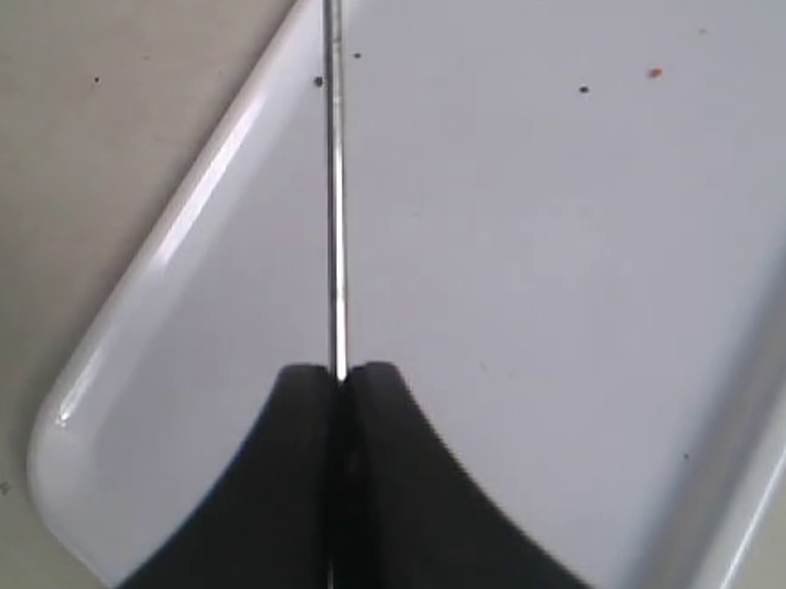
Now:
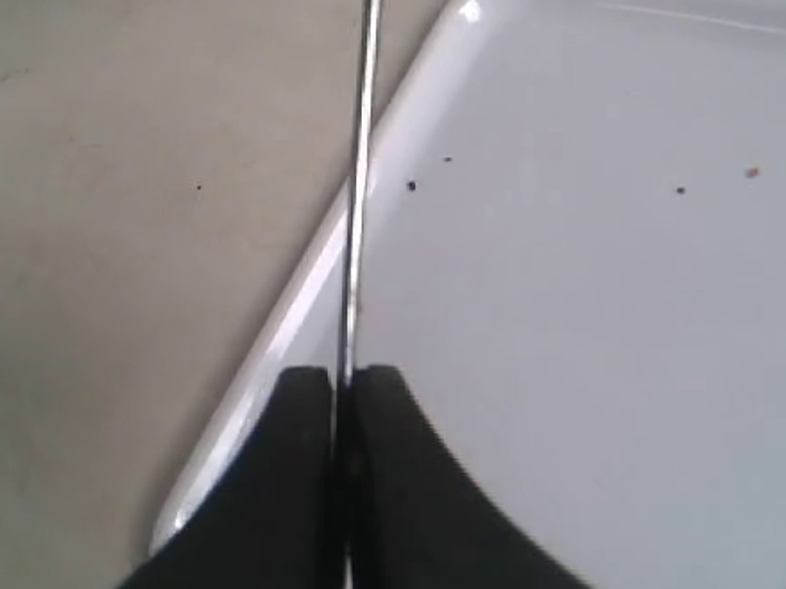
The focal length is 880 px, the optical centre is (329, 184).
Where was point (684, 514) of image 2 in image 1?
[566, 401]
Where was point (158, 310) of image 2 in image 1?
[48, 206]
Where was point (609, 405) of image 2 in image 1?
[500, 298]
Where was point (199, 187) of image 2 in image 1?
[97, 80]
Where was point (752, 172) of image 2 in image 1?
[655, 72]
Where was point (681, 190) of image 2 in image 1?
[584, 89]
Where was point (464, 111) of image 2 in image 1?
[375, 8]
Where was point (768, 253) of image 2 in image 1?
[663, 151]
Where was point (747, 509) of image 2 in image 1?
[626, 395]
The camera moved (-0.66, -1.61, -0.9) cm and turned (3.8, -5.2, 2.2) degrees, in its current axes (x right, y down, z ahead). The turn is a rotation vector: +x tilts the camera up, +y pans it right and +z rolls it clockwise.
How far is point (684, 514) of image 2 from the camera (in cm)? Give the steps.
In image 1: (566, 401)
Lens distortion: small
Corrected for the turn = (566, 401) rotated by (-3.8, 5.2, -2.2) degrees = (669, 460)
Disparity in y = 460 - 514 = -54 px
Pixels from centre = 460 - 184 = 276 px
Depth = (focal length × move down - pixels from centre × move ahead) / disparity = (880 × (-1.61) - 276 × (-0.9)) / (-54) = (-1416.8 - (-248.4)) / (-54) = -1168.4 / (-54) = 21.6 cm
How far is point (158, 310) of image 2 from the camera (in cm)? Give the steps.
In image 1: (48, 206)
Lens distortion: small
Corrected for the turn = (48, 206) rotated by (-3.8, 5.2, -2.2) degrees = (135, 272)
Disparity in y = 272 - 310 = -38 px
Pixels from centre = 272 - 184 = 88 px
Depth = (focal length × move down - pixels from centre × move ahead) / disparity = (880 × (-1.61) - 88 × (-0.9)) / (-38) = (-1416.8 - (-79.2)) / (-38) = -1337.6 / (-38) = 35.2 cm
